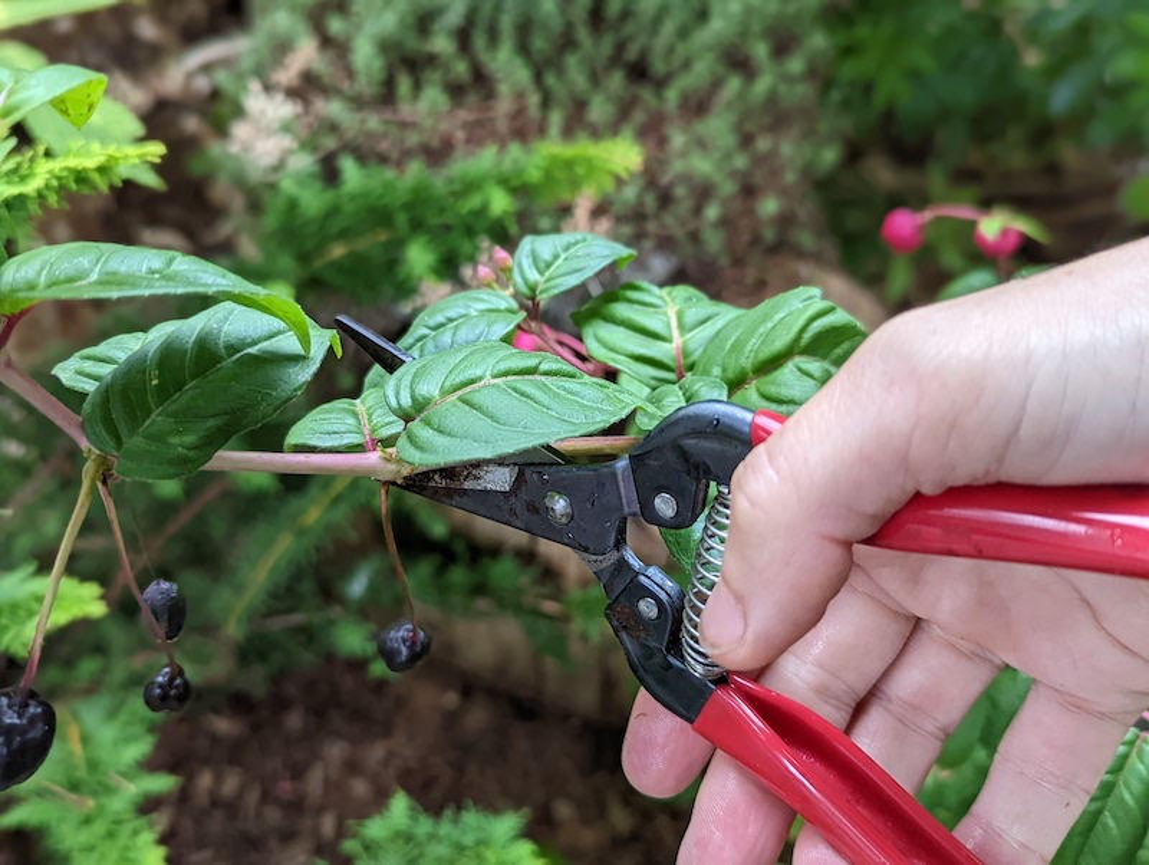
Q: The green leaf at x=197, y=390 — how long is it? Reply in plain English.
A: The estimated length of the green leaf at x=197, y=390 is 0.043 metres.
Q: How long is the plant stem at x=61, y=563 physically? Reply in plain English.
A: Judging from the image, the plant stem at x=61, y=563 is about 0.044 metres long.
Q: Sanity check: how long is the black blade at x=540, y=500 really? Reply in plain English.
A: At its longest, the black blade at x=540, y=500 measures roughly 0.043 metres.
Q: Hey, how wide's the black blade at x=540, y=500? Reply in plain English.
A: Edge to edge, the black blade at x=540, y=500 spans 0.013 metres.
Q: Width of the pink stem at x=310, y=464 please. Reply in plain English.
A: For the pink stem at x=310, y=464, the width is 0.003 metres.
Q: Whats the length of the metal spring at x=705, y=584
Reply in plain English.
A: The span of the metal spring at x=705, y=584 along its longest direction is 0.035 metres.
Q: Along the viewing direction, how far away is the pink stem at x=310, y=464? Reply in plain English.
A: Looking through the camera, the pink stem at x=310, y=464 is about 0.239 metres away.
